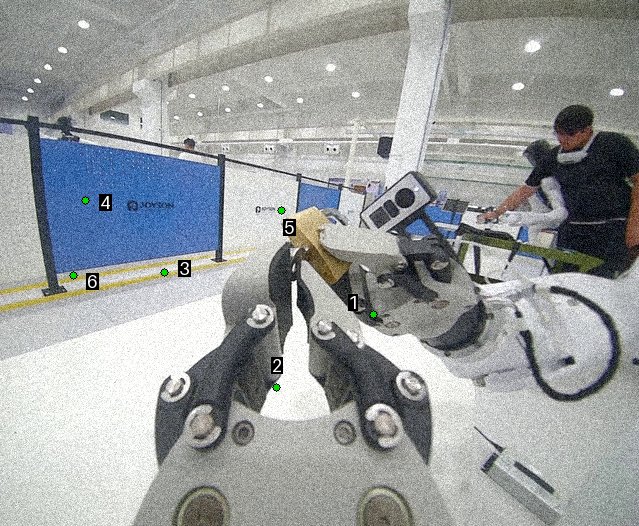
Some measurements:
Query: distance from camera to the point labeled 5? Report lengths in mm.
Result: 3416 millimeters
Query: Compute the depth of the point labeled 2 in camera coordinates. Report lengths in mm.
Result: 371 millimeters
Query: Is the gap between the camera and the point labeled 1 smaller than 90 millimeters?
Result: nope
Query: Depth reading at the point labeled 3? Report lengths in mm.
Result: 2119 millimeters
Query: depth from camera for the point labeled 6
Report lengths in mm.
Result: 1665 millimeters
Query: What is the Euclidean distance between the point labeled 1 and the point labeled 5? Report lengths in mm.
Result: 3366 millimeters
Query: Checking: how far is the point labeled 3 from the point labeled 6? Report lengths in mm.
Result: 639 millimeters
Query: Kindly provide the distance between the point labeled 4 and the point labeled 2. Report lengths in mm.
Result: 2049 millimeters
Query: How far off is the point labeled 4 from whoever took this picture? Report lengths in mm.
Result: 1611 millimeters
